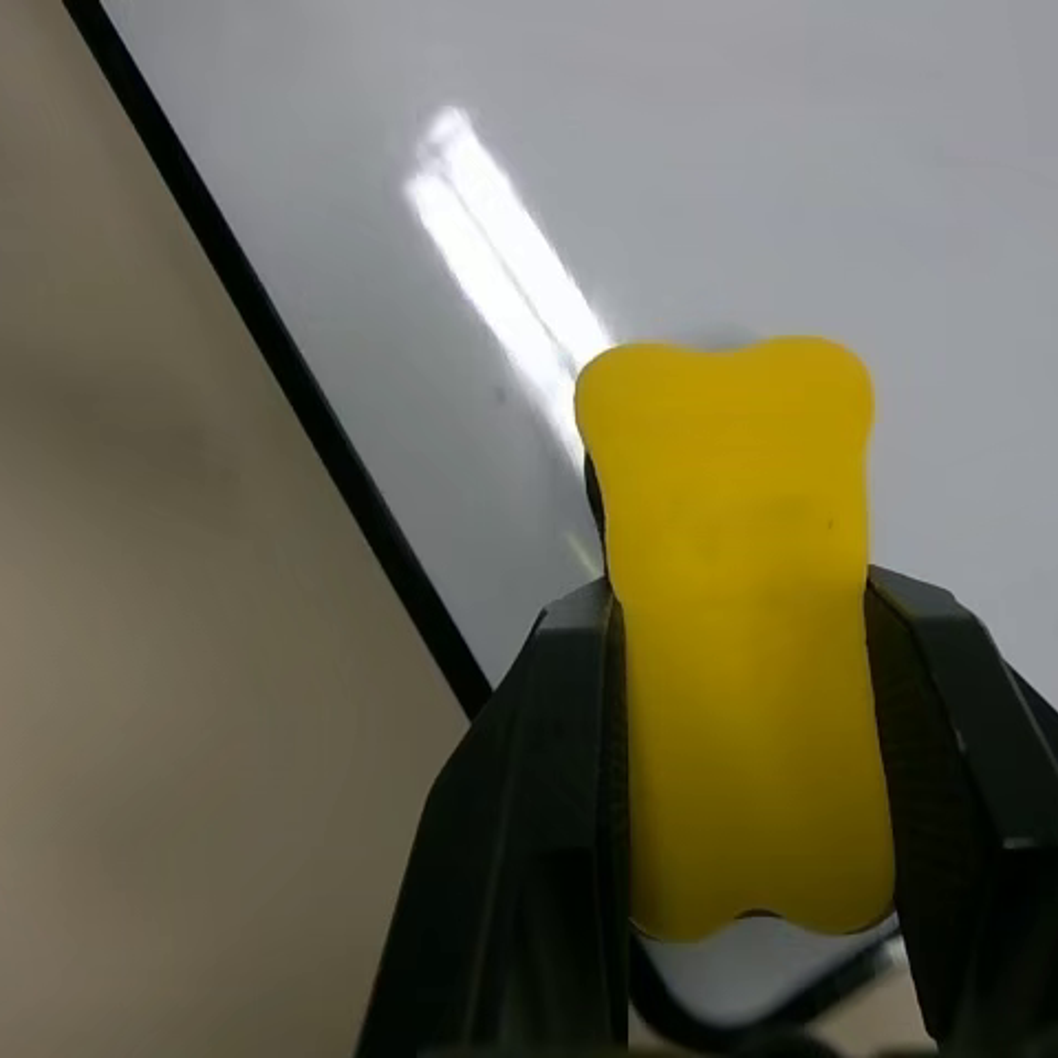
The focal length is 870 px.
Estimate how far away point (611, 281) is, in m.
0.126
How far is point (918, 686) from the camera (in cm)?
7.6
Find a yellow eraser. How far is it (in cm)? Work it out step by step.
Pixel: (735, 640)
Endpoints: (722, 351), (747, 915)
Apparent span = √((747 - 722)² + (915 - 351)²) = 565 px
Physical span ≈ 6.1 cm
Depth = focal length · physical span / apparent span = 870 · 6.1 / 565 = 9.4 cm
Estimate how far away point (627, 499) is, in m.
0.096
